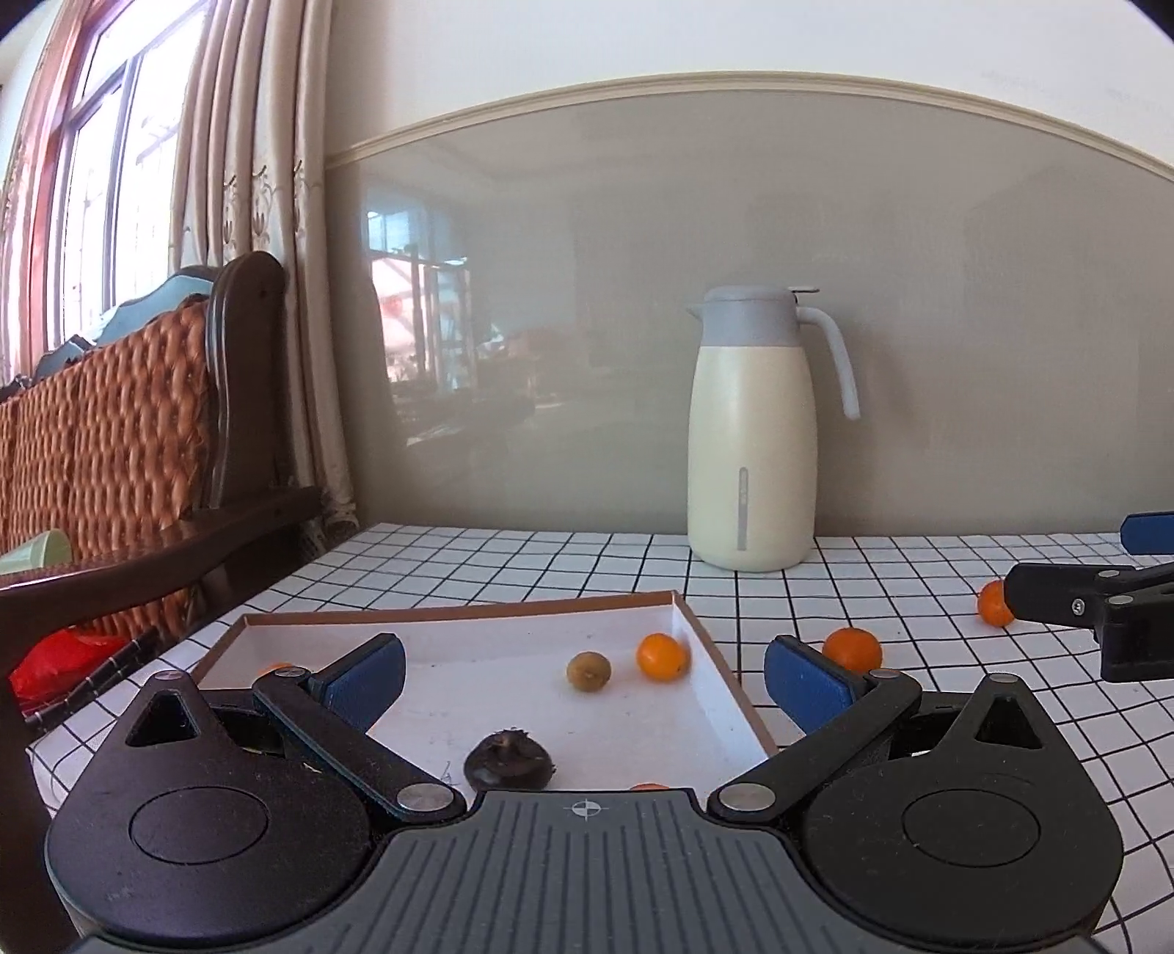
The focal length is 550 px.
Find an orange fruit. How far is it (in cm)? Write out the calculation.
Pixel: (662, 657)
Edge pixels: (662, 632), (662, 681)
Apparent size = 681 − 632 = 49 px
Real size ≈ 3.2 cm
Distance from the camera = focal length × real size ÷ apparent size = 550 × 3.2 ÷ 49 = 35.9 cm
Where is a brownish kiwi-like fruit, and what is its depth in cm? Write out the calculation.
Pixel: (588, 671)
Edge pixels: (566, 672), (610, 672)
Apparent size = 610 − 566 = 44 px
Real size ≈ 2.8 cm
Distance from the camera = focal length × real size ÷ apparent size = 550 × 2.8 ÷ 44 = 35.0 cm
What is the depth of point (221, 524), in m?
0.517
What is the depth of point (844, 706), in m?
0.095
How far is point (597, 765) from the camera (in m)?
0.279
